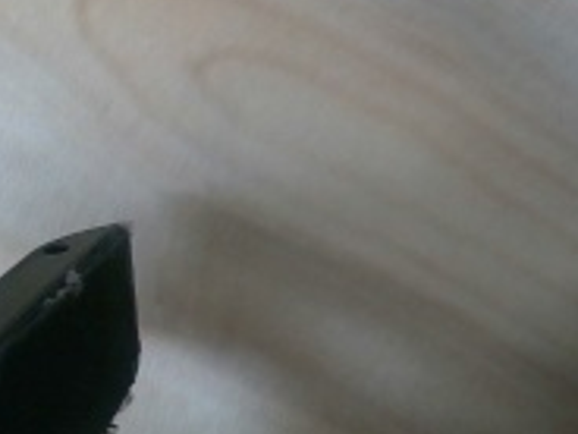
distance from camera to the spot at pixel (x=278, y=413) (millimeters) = 111
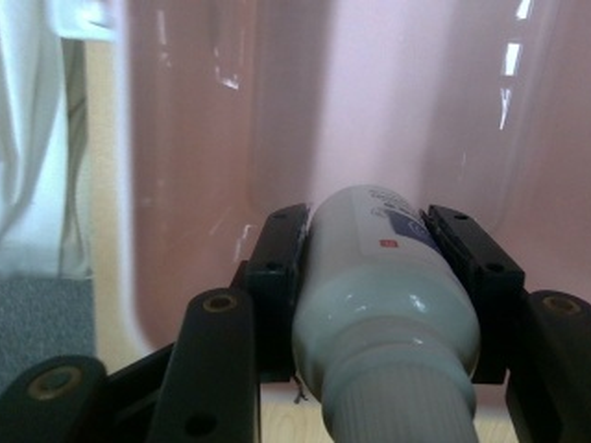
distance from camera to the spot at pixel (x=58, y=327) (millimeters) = 1004
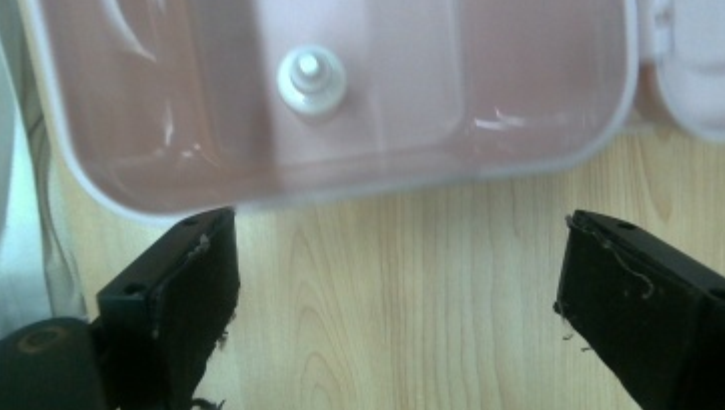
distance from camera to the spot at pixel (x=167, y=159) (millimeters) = 232
